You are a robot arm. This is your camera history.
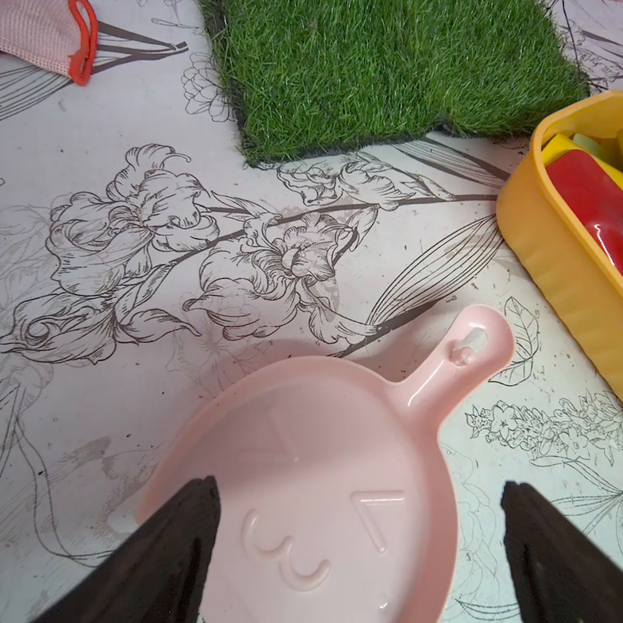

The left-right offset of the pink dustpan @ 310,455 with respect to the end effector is 0.028 meters to the left.
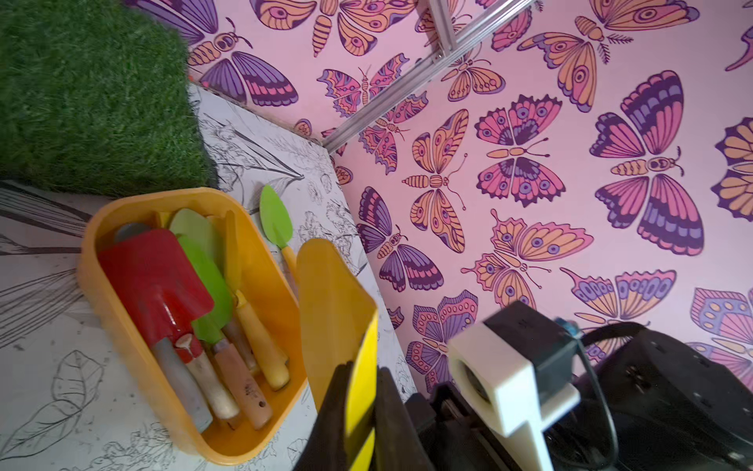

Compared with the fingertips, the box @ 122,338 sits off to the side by 0.188 meters to the left.
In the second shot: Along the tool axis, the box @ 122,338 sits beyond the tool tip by 0.086 meters.
